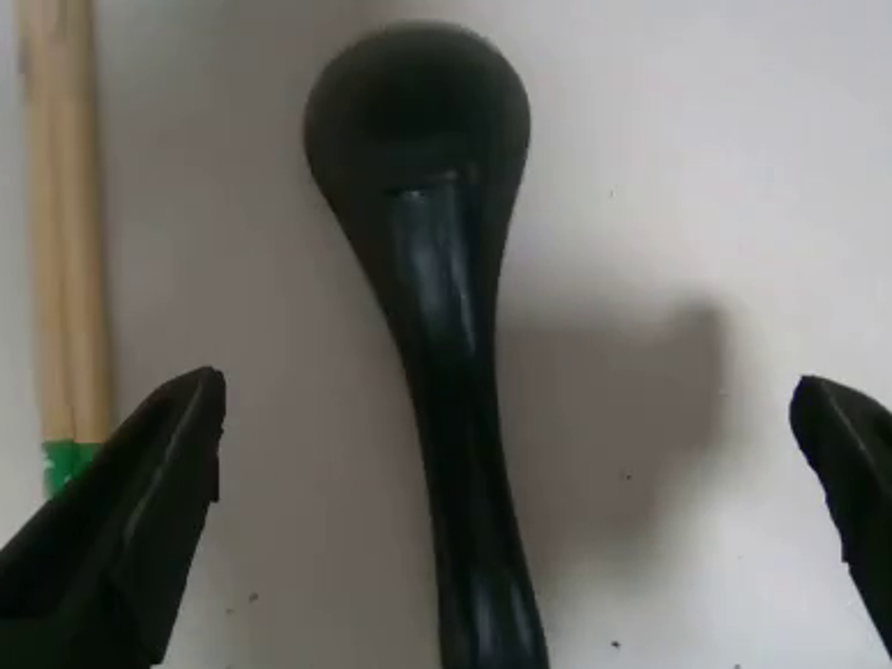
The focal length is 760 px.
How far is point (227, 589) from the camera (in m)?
0.162
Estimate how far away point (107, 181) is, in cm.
16.7
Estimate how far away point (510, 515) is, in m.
0.155
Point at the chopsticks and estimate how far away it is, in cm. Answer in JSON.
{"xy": [65, 231], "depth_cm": 16.3}
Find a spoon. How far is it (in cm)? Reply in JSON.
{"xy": [425, 347], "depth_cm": 15.0}
